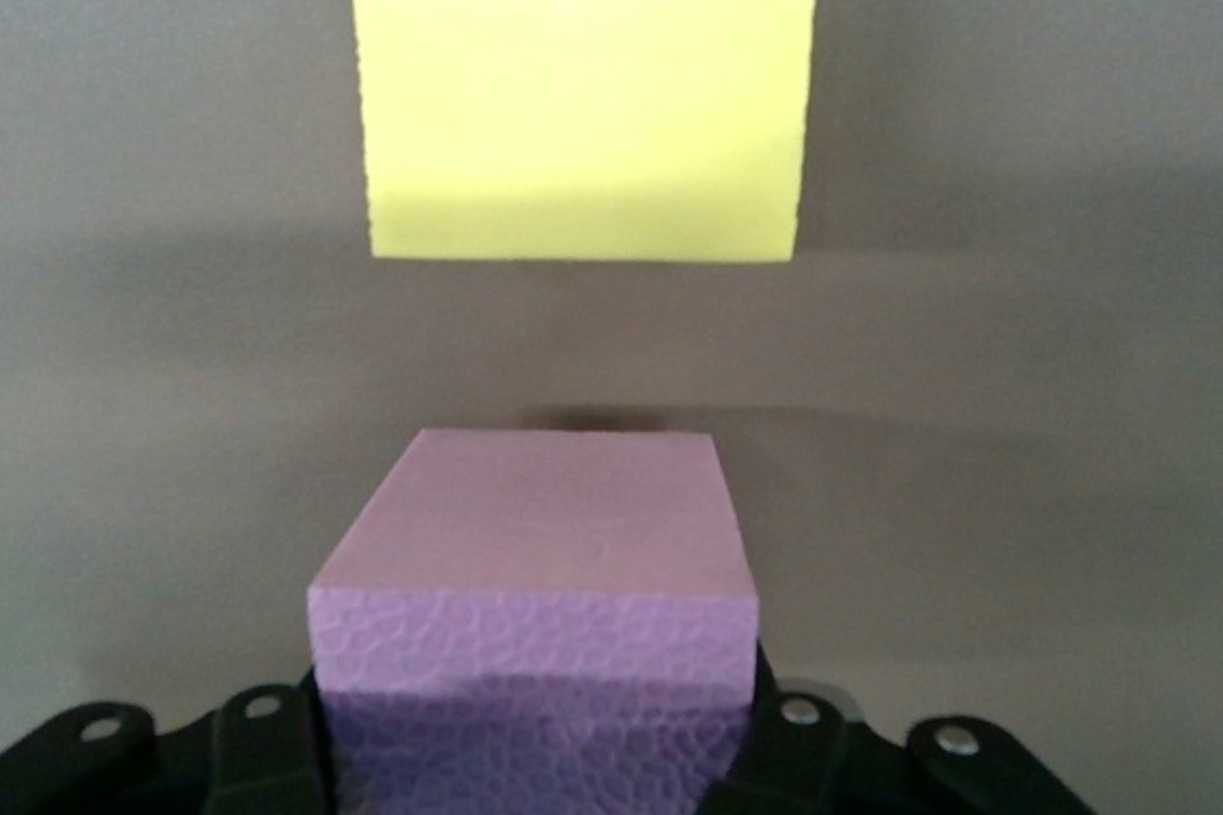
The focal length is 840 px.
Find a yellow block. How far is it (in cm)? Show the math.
Pixel: (585, 31)
Endpoints: (357, 38), (811, 38)
Size in the image = 811 - 357 = 454 px
Actual size ~ 6.1 cm
Depth = focal length * actual size / size in the image = 840 * 6.1 / 454 = 11.3 cm
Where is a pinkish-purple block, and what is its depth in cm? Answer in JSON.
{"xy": [540, 549], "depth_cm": 11.8}
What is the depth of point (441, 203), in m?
0.119
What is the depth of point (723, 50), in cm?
11.1
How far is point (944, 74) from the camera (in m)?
0.168
